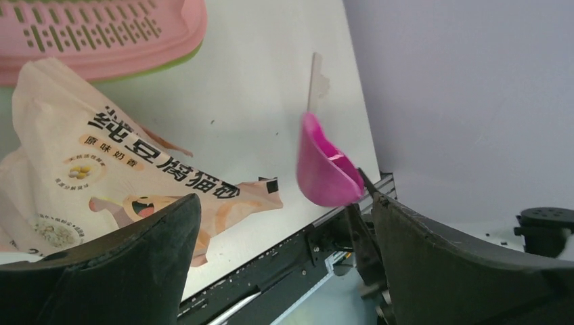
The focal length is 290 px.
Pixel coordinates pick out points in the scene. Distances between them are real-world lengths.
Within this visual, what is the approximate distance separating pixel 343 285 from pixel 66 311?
2.270 feet

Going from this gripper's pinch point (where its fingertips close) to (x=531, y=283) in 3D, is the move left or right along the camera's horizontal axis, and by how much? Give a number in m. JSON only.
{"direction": "right", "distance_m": 0.045}

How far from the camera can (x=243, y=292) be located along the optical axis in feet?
1.592

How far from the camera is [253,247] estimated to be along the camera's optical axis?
0.509 metres

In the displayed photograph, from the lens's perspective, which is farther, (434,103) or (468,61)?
(434,103)

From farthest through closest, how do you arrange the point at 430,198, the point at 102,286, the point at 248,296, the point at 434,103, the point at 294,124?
the point at 430,198, the point at 434,103, the point at 294,124, the point at 248,296, the point at 102,286

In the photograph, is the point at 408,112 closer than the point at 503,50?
No

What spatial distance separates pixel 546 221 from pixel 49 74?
0.570 meters

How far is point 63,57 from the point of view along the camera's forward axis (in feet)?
0.857

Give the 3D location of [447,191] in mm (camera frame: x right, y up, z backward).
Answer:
(432, -76, -784)

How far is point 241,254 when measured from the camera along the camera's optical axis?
492 millimetres

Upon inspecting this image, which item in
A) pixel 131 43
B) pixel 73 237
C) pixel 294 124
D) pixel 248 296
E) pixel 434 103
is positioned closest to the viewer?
pixel 73 237

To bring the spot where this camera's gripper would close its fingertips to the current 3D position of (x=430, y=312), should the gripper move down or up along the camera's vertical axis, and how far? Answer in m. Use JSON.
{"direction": "down", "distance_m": 0.027}

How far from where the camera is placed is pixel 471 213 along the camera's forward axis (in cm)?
75.6

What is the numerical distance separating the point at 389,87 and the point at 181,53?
62.8 cm

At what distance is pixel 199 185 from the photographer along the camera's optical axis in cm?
28.7

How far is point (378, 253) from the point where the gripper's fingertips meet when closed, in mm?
146

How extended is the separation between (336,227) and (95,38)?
526 millimetres

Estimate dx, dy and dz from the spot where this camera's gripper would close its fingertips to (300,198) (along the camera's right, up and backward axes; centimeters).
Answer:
(2.6, -5.4, -45.1)

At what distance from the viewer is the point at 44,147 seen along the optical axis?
0.725 feet

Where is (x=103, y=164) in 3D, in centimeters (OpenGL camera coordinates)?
(-16.4, -0.1, -25.5)

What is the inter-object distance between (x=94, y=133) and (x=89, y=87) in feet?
0.167

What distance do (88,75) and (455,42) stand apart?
0.737 m

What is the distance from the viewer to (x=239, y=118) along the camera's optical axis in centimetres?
51.2

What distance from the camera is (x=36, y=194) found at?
0.247 meters

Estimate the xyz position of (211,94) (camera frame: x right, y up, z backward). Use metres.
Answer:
(-0.126, 0.114, -0.475)

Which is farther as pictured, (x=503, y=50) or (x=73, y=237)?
(x=503, y=50)
